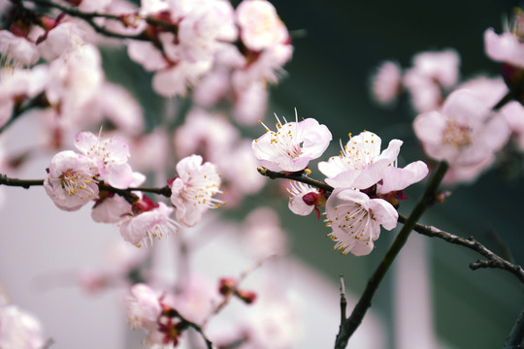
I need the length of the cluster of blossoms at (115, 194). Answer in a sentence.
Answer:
From one end to the other, the cluster of blossoms at (115, 194) is roughly 56 mm.
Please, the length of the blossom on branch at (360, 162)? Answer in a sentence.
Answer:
The true length of the blossom on branch at (360, 162), not its pixel size, is 26 mm.
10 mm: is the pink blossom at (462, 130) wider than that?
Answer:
Yes.
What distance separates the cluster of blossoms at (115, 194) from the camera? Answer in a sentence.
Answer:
From the look of it, the cluster of blossoms at (115, 194) is 248 mm from the camera.
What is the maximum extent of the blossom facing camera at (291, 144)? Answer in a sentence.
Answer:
The length of the blossom facing camera at (291, 144) is about 24 mm.
